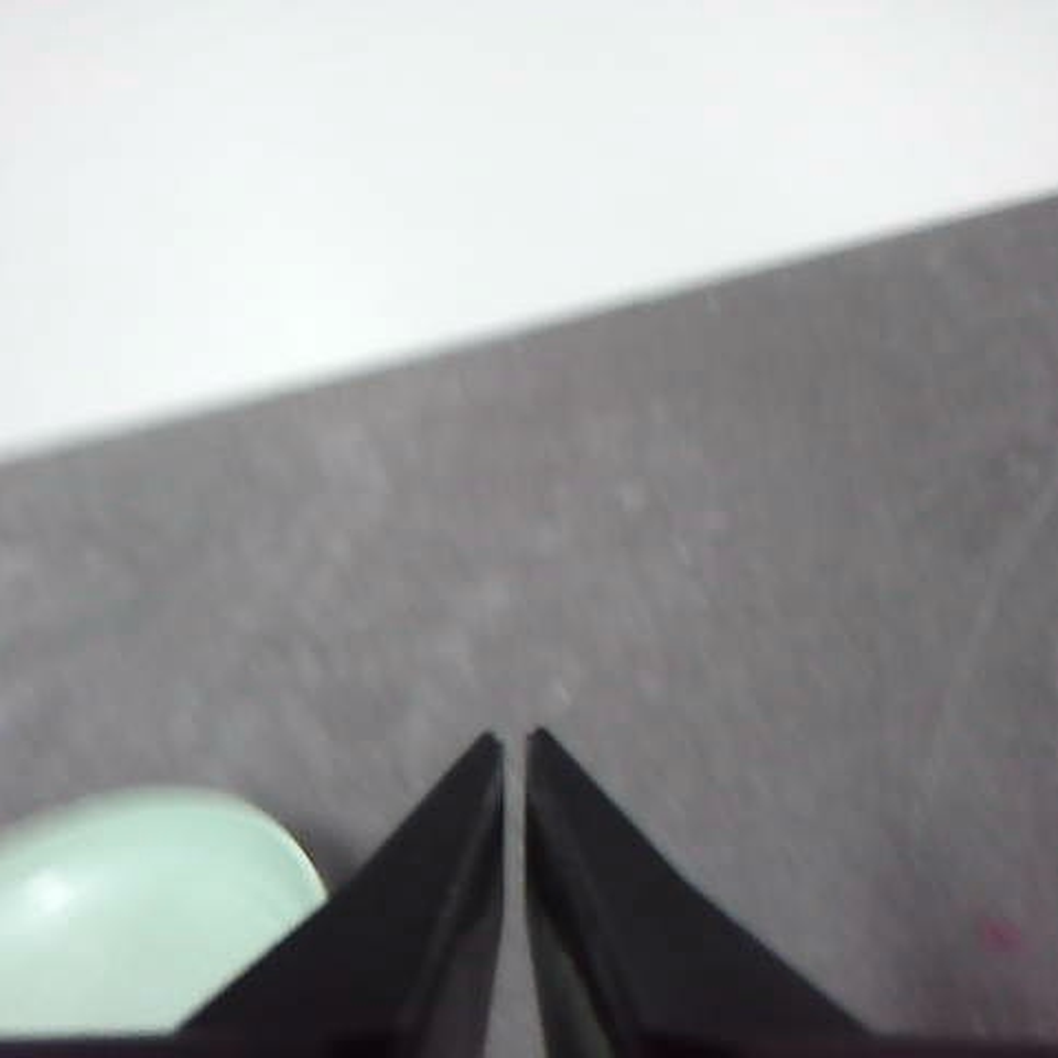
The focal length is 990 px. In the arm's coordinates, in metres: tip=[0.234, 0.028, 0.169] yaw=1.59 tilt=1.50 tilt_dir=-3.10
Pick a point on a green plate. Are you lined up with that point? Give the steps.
Green plate: pixel (60, 929)
Where the gripper would land if lowered straight down: below the image
Gap right in the image: about -0.205 m
Gap up in the image: about 0.147 m
Image right, in the arm's axes = (cos(yaw), sin(yaw)) = (cos(1.59), sin(1.59)) = (-0.019, 1.000)
Image up, in the arm's axes = (-sin(yaw), cos(yaw)) = (-1.000, -0.019)
Move = gap right * image right + gap up * image up = -0.205 * (-0.019, 1.000) + 0.147 * (-1.000, -0.019) = (-0.143, -0.208) m
Target = tip + move = (0.234, 0.028) + (-0.143, -0.208) = (0.091, -0.180) m
Distance to move = sqrt((-0.143)^2 + (-0.208)^2) = 0.252 m
Lined up (within 0.02 m)? 0.252 >= 0.02, so no
